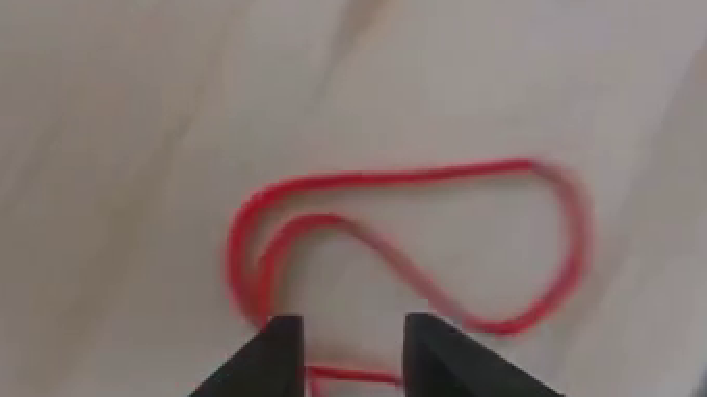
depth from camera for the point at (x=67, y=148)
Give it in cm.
10.3 centimeters, roughly.
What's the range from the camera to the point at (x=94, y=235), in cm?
10.6 centimeters from the camera.
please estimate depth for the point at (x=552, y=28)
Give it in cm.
Roughly 13.4 centimeters.
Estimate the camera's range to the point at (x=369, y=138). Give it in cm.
Roughly 12.3 centimeters from the viewpoint.
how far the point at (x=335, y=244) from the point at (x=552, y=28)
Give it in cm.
Close to 5.9 centimeters.
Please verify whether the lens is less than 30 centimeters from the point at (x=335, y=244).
Yes
